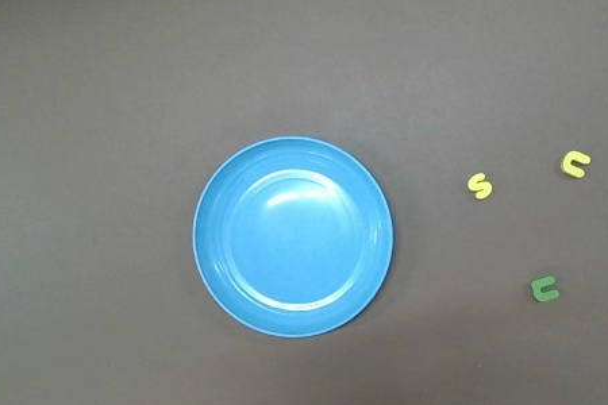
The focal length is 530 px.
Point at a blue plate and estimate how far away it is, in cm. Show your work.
Location: (292, 236)
Edge pixels: (193, 236), (392, 236)
Size in the image = 392 - 193 = 199 px
Physical size ≈ 19.7 cm
Distance from the camera = focal length · physical size / size in the image = 530 · 19.7 / 199 = 52.5 cm
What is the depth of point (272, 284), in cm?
53.5
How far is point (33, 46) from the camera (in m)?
0.543
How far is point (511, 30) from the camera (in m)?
0.518
